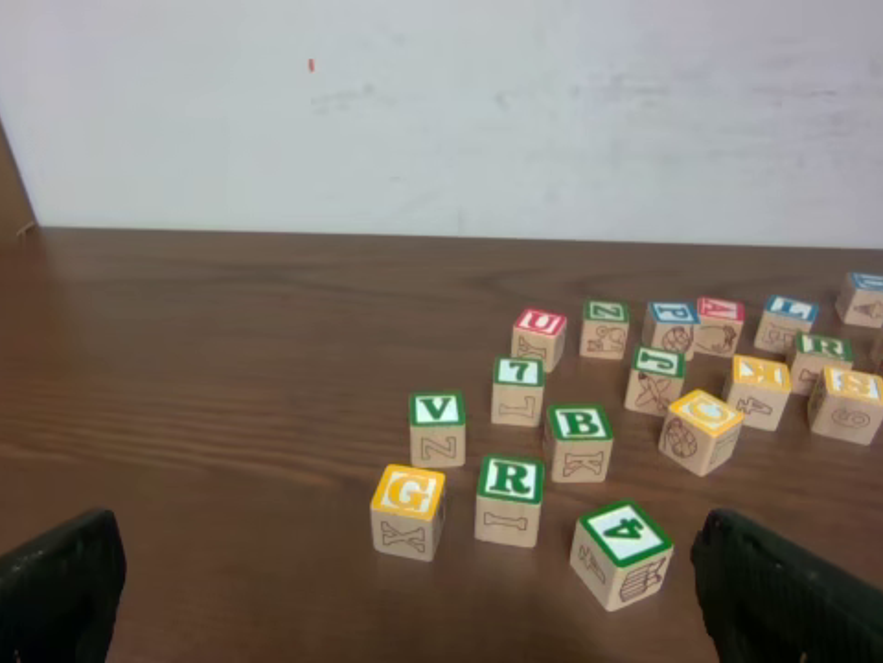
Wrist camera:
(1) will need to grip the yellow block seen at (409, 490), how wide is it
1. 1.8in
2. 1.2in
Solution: 2
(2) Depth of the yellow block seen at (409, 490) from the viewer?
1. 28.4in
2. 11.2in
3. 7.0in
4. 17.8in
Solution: 2
